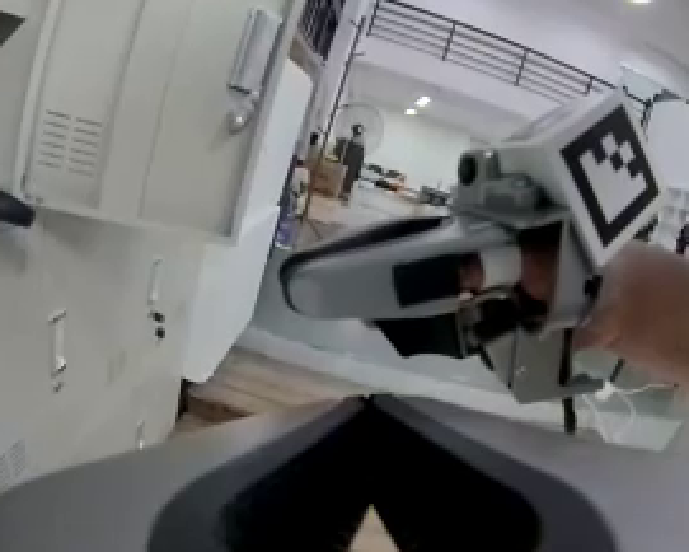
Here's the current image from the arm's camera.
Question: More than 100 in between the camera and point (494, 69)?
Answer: yes

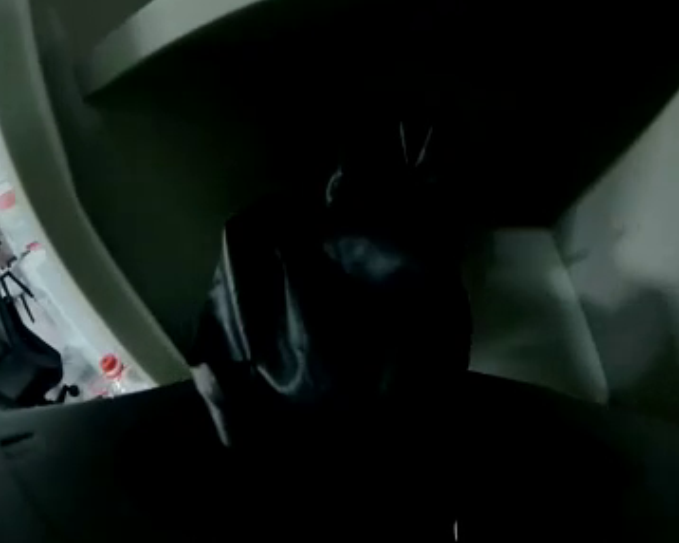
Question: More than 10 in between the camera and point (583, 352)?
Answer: no

